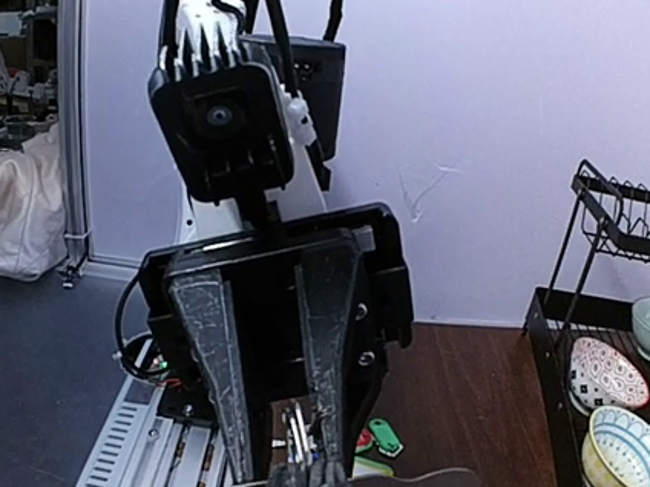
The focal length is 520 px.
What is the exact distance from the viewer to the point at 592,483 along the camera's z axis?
41.9 centimetres

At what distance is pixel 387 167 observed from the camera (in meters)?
0.722

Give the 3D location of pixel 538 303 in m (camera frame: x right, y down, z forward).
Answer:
(0.298, 0.087, 0.683)

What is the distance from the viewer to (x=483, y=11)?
2.042 feet

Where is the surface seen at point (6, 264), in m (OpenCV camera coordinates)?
(-0.449, 0.036, 0.643)

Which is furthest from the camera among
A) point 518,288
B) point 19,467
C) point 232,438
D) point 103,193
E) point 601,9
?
point 518,288

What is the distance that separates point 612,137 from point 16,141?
127.5cm

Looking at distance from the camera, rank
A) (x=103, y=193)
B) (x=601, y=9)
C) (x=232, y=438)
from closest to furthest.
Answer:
1. (x=232, y=438)
2. (x=601, y=9)
3. (x=103, y=193)

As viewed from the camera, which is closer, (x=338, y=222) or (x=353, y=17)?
(x=338, y=222)

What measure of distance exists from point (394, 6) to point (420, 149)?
0.656ft

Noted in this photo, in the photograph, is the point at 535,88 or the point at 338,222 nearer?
the point at 338,222

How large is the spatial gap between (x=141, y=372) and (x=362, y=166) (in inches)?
15.80

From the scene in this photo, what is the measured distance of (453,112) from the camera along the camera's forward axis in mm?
687

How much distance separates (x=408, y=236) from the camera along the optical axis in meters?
0.769

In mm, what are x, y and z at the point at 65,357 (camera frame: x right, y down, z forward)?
(-309, 142, 562)

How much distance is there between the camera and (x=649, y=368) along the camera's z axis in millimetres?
643

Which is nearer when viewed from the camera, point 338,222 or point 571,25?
point 338,222

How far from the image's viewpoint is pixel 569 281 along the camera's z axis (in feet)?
2.623

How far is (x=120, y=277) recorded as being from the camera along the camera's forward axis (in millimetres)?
738

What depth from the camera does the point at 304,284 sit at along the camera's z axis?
0.168 metres

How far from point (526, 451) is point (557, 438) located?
4.4 cm

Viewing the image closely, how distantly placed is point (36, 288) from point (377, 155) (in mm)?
530
